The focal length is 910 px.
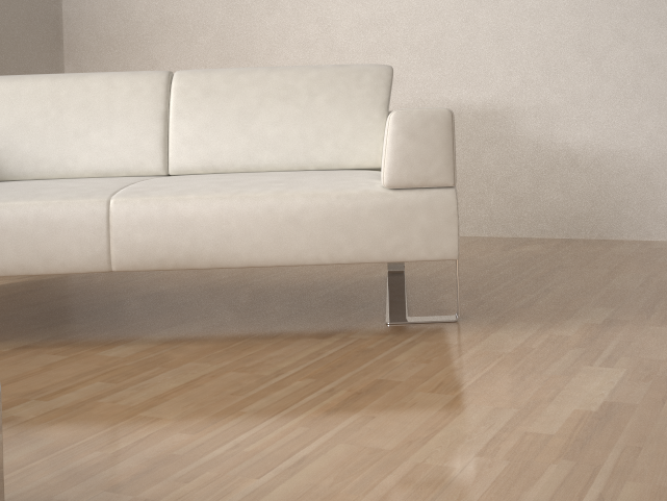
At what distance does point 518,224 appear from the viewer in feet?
13.3

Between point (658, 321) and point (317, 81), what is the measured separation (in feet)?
4.24

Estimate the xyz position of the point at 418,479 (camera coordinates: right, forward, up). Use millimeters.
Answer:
(134, 1465, -347)

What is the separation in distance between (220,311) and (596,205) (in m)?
1.87

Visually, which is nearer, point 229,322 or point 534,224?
point 229,322

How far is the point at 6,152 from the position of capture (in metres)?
2.99

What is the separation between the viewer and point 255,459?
1591 mm

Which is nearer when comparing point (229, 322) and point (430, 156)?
point (430, 156)

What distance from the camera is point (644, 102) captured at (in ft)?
12.2

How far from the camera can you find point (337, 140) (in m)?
2.91

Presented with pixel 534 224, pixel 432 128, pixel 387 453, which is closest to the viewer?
pixel 387 453

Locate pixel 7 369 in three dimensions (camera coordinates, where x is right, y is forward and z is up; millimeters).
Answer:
(-756, 2264, -267)

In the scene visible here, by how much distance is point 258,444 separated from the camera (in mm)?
1663

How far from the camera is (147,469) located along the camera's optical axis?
62.2 inches

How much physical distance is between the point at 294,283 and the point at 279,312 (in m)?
0.46

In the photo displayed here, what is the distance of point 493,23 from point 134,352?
238 centimetres

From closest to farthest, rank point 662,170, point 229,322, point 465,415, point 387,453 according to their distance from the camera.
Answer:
point 387,453 < point 465,415 < point 229,322 < point 662,170

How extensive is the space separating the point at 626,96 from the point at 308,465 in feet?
8.94

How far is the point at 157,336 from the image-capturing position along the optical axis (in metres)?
2.51

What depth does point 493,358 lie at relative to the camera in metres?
2.12

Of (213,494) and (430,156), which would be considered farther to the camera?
(430,156)

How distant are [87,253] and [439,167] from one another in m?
0.92

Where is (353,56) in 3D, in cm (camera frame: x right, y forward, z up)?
(9, 434, 93)
